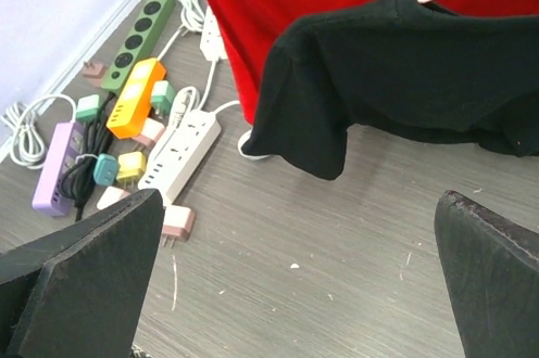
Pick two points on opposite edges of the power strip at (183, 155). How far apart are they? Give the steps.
True size ≈ 5.8 cm
Endpoints: (166, 144), (197, 165)
Size in pixels = √((197 − 166)² + (165 − 144)²) = 37 px
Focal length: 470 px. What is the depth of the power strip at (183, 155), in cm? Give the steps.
Distance from the camera = focal length × true size / size in pixels = 470 × 5.8 / 37 = 73.7 cm
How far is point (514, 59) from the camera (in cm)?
34.9
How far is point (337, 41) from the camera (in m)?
0.354
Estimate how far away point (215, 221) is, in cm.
70.2
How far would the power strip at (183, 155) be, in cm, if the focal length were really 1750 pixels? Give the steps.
Distance from the camera = focal length × true size / size in pixels = 1750 × 5.8 / 37 = 274.3 cm
